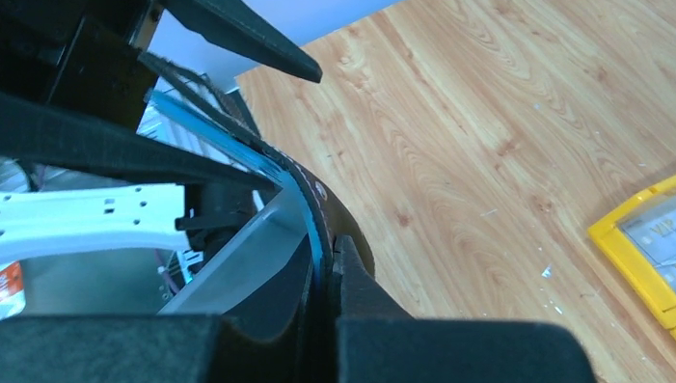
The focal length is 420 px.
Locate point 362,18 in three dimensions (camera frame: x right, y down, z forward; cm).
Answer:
(4.0, -28.3, 67.8)

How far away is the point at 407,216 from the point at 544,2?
1.378 ft

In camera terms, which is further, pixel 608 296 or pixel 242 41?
pixel 608 296

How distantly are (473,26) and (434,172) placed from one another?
0.865ft

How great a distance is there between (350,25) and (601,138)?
0.407 m

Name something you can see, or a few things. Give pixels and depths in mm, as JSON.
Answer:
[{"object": "black cover", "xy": [329, 214], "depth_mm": 125}]

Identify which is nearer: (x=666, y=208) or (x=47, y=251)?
(x=47, y=251)

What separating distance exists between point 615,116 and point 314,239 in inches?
22.53

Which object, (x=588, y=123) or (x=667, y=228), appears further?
(x=588, y=123)

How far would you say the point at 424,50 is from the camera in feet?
2.068

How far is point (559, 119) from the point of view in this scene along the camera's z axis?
54.5cm

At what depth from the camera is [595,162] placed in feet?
1.673

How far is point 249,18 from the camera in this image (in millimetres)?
165

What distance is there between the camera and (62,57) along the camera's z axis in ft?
0.509

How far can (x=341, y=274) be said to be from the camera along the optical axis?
10.4 centimetres

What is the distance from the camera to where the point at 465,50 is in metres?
0.619

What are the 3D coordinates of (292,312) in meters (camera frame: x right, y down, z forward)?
(-0.008, 0.023, 0.078)

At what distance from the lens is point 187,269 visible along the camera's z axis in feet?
1.732
